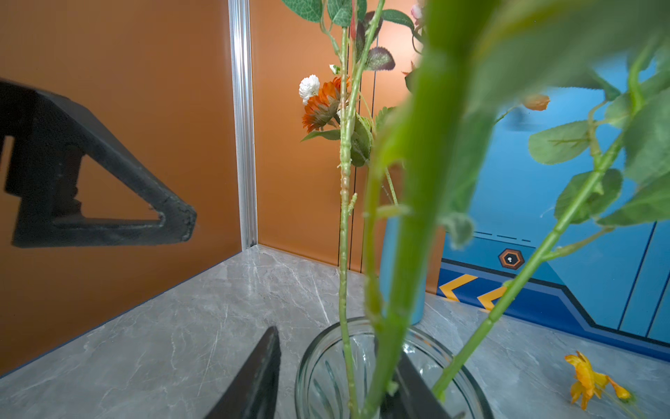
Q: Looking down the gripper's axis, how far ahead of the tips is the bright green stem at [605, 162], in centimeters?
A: 5.6 cm
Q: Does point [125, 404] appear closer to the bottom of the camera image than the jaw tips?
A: Yes
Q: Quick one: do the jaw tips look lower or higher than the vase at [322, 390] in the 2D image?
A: Higher
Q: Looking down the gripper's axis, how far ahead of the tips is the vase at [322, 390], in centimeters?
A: 1.4 cm
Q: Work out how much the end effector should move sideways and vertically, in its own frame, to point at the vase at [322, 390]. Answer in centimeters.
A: 0.1 cm left, 6.5 cm down
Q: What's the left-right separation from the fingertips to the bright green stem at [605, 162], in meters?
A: 0.149 m right
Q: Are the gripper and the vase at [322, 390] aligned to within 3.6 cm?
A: No
